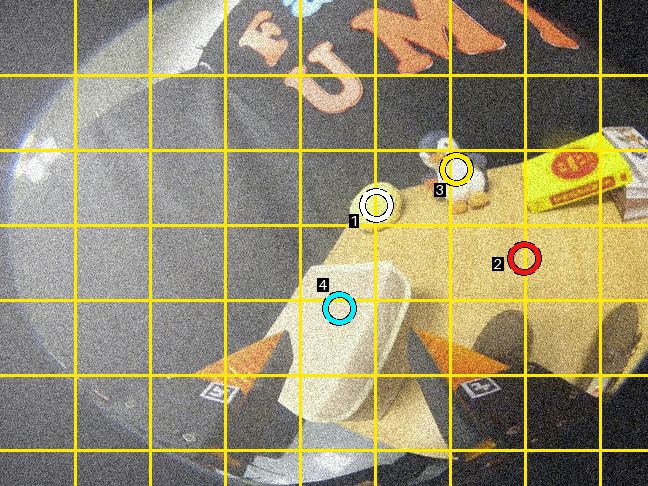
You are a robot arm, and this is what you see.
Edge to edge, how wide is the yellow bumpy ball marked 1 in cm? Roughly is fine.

16 cm

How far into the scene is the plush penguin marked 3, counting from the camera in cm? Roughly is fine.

52 cm

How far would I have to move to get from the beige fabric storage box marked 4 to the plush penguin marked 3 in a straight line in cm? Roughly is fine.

47 cm

